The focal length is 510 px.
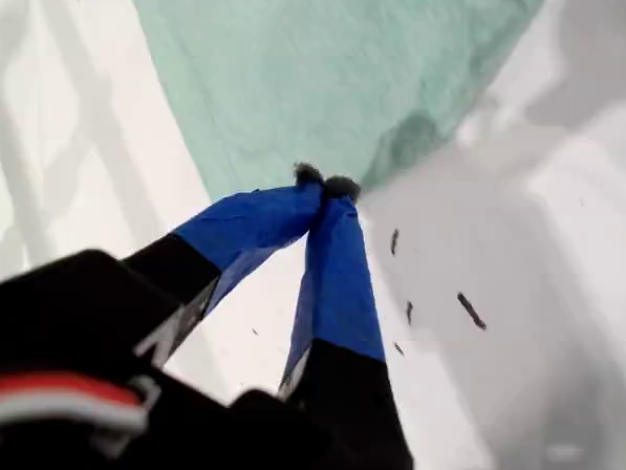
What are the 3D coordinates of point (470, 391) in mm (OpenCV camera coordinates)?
(65, 65, 213)

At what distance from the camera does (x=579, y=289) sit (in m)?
0.18

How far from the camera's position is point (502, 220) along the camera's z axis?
0.19 meters

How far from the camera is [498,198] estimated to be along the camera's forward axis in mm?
189

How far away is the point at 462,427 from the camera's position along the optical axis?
0.22 meters

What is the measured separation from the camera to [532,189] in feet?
0.59

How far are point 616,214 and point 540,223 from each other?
24 mm

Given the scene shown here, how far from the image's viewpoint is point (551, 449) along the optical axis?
195 mm

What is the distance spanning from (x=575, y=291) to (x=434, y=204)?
6.0cm

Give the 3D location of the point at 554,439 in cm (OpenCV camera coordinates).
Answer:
(9.0, 7.6, 19.3)

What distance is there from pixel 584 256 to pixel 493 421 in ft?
0.26

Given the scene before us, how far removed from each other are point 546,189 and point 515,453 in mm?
107

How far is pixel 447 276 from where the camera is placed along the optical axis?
0.21 metres

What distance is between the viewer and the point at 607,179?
164 mm

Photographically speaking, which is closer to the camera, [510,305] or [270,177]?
[510,305]

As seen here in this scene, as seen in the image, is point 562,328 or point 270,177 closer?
point 562,328

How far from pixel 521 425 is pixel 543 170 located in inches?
3.92

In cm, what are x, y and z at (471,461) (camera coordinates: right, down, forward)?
(6.8, 9.7, 22.0)

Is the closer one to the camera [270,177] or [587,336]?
[587,336]

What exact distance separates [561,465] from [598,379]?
0.04 m

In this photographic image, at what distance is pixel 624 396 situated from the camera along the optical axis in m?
0.17
